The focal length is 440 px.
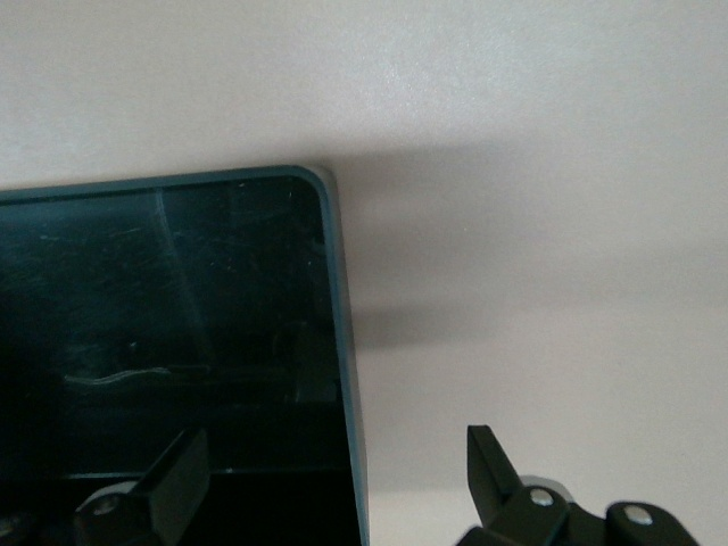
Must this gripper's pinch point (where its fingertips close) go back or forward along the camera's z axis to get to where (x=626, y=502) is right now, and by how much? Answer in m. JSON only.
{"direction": "back", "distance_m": 0.062}

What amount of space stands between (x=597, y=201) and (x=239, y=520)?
12.19 inches

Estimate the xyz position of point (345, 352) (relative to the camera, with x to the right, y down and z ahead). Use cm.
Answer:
(-1.1, 3.9, 22.4)

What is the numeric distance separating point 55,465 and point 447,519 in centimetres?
31.5

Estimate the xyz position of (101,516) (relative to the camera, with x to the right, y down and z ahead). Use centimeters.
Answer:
(-6.0, 5.5, 9.9)

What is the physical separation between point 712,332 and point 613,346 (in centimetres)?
6.2

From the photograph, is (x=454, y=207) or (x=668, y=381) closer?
(x=454, y=207)

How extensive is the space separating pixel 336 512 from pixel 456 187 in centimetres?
22.7

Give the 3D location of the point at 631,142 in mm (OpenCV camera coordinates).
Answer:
(151, -75, 248)

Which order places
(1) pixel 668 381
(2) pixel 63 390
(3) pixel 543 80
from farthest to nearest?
(2) pixel 63 390 > (1) pixel 668 381 > (3) pixel 543 80

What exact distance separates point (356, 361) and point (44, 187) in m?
0.227

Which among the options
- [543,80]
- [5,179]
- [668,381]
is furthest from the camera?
[668,381]

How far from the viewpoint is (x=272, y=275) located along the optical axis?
28.6 cm

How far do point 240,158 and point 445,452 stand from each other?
249mm

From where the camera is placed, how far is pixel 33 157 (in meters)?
0.266

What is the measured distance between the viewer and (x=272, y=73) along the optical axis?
24.4cm

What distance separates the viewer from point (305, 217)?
272 mm

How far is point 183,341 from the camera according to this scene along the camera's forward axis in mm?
304

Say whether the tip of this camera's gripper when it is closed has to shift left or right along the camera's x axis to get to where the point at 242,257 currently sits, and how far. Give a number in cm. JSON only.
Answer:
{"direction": "left", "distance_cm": 6.9}

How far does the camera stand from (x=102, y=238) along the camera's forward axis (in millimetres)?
282

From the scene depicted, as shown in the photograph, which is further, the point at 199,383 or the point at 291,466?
the point at 291,466

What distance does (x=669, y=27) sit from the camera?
0.228 metres

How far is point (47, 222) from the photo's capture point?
0.917 feet

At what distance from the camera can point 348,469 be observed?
330mm

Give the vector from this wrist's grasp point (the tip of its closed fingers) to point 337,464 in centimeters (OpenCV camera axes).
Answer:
(-1.2, 8.4, 16.9)

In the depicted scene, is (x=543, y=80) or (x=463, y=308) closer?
(x=543, y=80)

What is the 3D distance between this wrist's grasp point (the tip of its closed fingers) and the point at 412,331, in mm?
138
